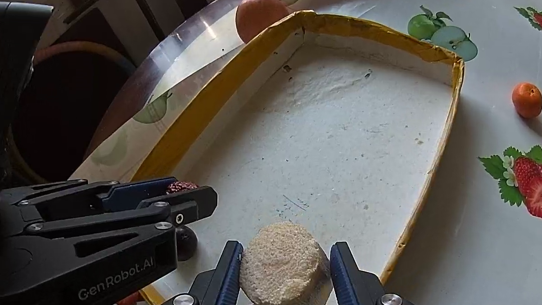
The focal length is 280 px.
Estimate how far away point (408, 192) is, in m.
0.187
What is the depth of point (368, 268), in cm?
16.7
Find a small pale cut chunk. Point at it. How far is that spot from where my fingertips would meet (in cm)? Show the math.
Where the fingertips would meet: at (287, 253), depth ~ 12.9 cm
Small pale cut chunk: at (283, 266), depth ~ 10.7 cm
Ahead = object depth - fingertip depth = 10.7 - 12.9 = -2.2 cm
Right of the fingertips ~ -0.2 cm
Down from the fingertips ~ -0.1 cm
Distance = sqrt(ahead**2 + right**2 + down**2) = sqrt((-2.2)**2 + (-0.2)**2 + (-0.1)**2) = 2.2 cm
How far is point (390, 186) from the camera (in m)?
0.193
